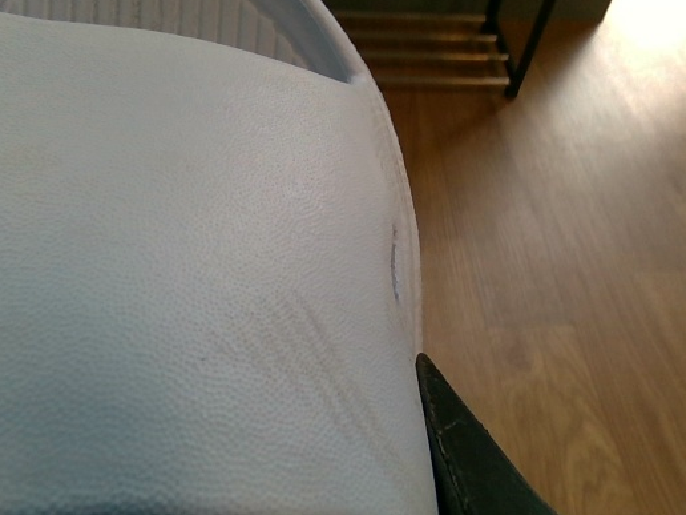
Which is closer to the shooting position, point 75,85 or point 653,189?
point 75,85

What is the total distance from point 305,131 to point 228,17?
0.046 metres

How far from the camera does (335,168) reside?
3.02 inches

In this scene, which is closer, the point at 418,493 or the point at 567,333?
the point at 418,493

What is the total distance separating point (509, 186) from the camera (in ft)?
2.264

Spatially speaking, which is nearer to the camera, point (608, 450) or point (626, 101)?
point (608, 450)

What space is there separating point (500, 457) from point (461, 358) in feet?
1.620

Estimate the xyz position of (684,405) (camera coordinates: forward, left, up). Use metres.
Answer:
(0.543, -0.358, -0.155)

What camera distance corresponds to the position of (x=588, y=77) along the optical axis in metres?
0.866

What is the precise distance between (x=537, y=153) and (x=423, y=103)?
0.590 feet

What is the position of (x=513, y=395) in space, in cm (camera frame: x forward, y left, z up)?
(53.2, -17.3, -14.0)

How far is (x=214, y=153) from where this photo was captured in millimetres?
68

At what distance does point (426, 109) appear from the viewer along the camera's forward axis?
2.517 feet

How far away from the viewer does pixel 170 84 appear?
0.074 metres

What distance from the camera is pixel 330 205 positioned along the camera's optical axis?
7.2 centimetres

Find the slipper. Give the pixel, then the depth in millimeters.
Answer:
(197, 273), 59 millimeters

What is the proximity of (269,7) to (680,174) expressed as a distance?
81.1 cm

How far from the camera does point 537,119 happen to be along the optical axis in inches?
30.77
